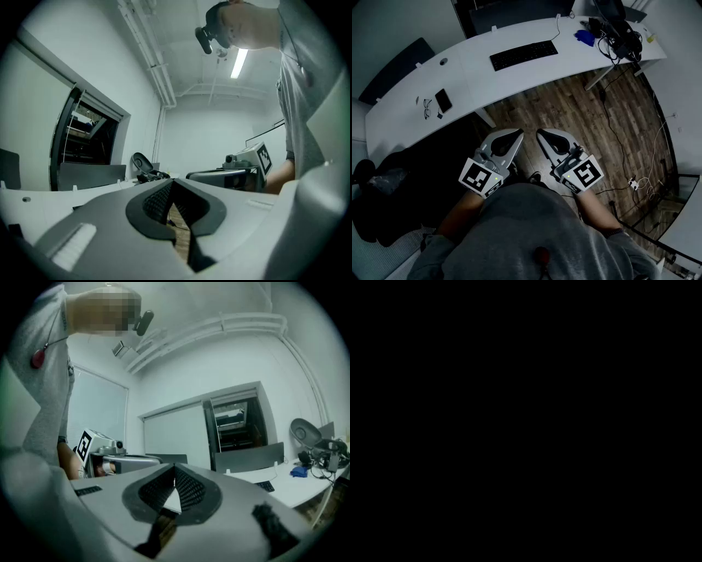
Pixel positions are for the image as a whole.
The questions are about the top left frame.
Question: How far away does the point at x=201, y=87 sit from the point where this was shot?
Answer: 2.51 m

Question: Can you tell how far the point at x=235, y=122 is from the camera?
Answer: 2.32 m

Question: The point at x=121, y=100 — depth?
Answer: 1.00 m

